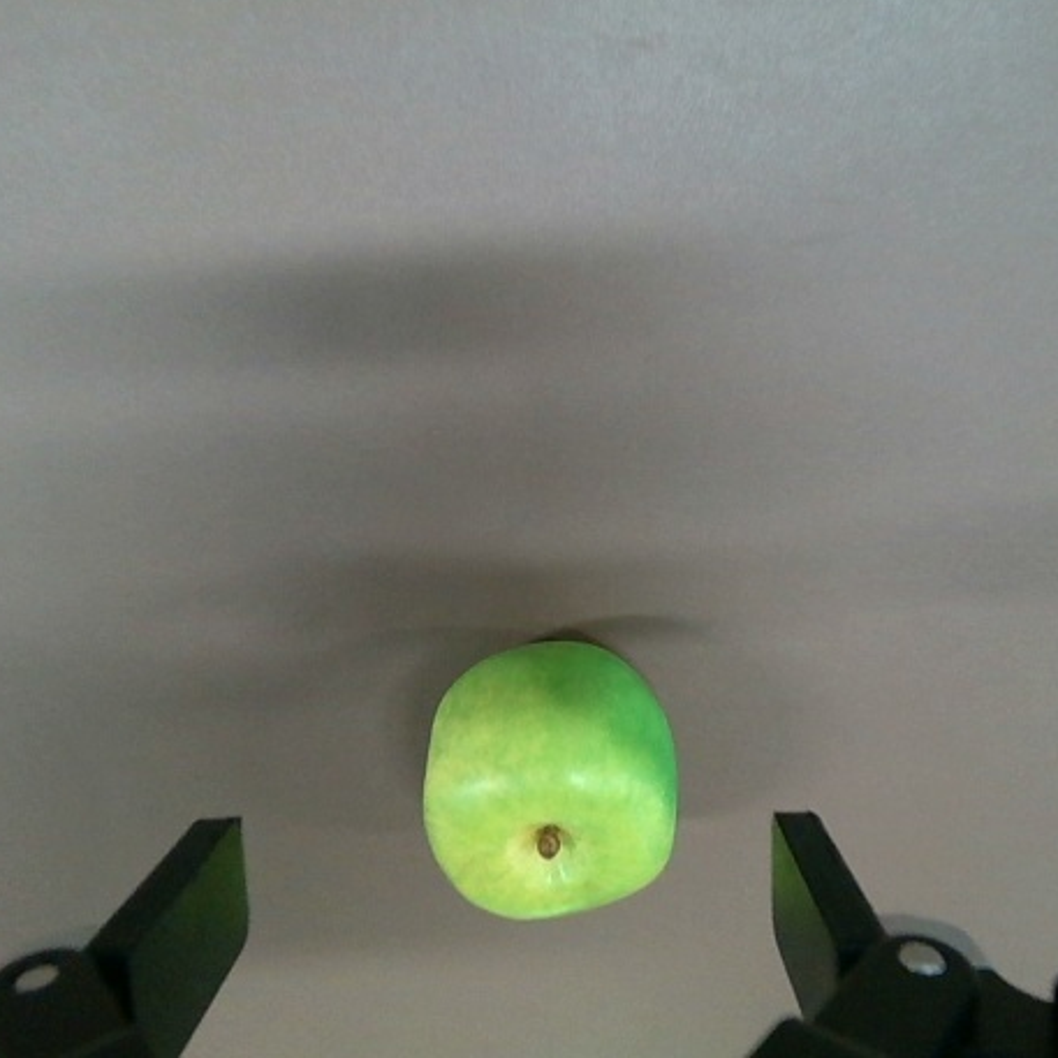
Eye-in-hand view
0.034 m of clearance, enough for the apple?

nope

